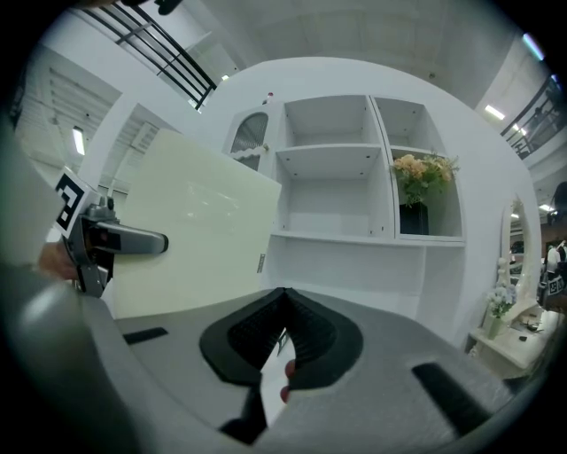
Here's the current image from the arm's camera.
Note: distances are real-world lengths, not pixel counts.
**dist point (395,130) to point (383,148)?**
Approximately 40.7 cm.

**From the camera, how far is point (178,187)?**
Approximately 14.8 cm.

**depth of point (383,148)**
Approximately 35.9 cm.

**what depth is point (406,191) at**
Approximately 35.0 cm.

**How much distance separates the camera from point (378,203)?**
Approximately 42.7 cm.

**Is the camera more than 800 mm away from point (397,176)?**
No.

